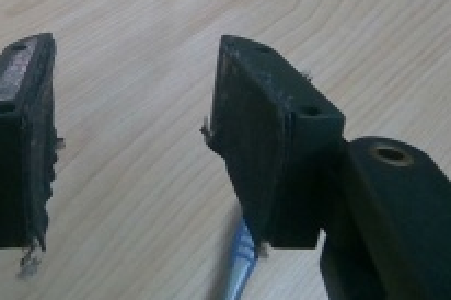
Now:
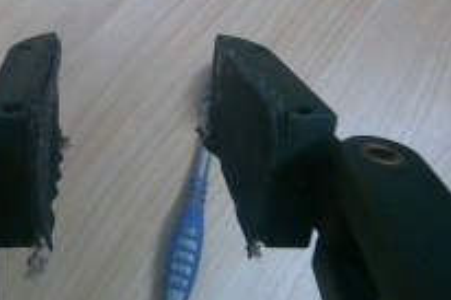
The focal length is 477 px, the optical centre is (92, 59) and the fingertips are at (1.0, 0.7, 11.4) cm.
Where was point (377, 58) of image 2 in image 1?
[441, 104]
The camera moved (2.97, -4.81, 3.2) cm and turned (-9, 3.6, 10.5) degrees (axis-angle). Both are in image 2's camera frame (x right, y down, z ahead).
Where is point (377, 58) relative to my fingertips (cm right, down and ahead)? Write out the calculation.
Same point in image 1: (441, 104)
Lens distortion: small
Without the rotation = (441, 104) rotated by (9, -3.6, -10.5) degrees = (395, -31)
Disparity in y = -31 − 58 = -89 px
Pixels from centre = -31 − 59 = -90 px
Depth = (focal length × move down − pixels from centre × move ahead) / disparity = (477 × (-4.81) − (-90) × 3.2) / (-89) = (-2294.37 − (-288)) / (-89) = -2006.37 / (-89) = 22.5 cm
Right of the camera ≈ 13.6 cm
Down from the camera ≈ -0.1 cm
From the fingertips = (right, down, depth) − fingertips = (13.6, -0.1, 22.5) − (1.0, 0.7, 11.4) = (12.6, -0.8, 11.1) cm
If I closed now, would that point be between the fingertips? no
